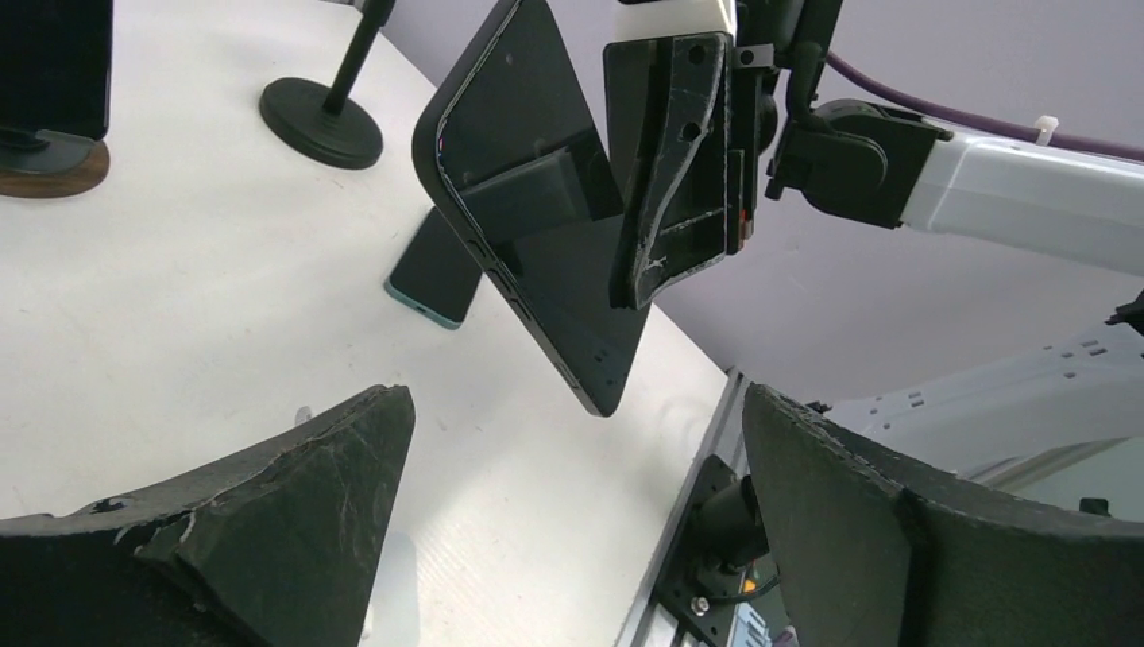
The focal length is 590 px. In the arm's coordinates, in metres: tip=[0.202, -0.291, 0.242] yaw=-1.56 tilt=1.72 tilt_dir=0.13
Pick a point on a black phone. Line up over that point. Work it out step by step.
Black phone: at (53, 30)
Spot straight below the gripper: below the image
Gap right in the image ≈ -0.240 m
Gap up in the image ≈ 0.226 m
Image right, in the arm's axes = (cos(yaw), sin(yaw)) = (cos(-1.56), sin(-1.56)) = (0.011, -1.000)
Image up, in the arm's axes = (-sin(yaw), cos(yaw)) = (1.000, 0.011)
Move = gap right × image right + gap up × image up = -0.240 × (0.011, -1.000) + 0.226 × (1.000, 0.011) = (0.223, 0.242) m
New position = tip + move = (0.202, -0.291) + (0.223, 0.242) = (0.425, -0.049) m
Distance to move = √(0.223² + 0.242²) = 0.329 m
Already lined up (within 0.02 m)? 0.329 ≥ 0.02, so no
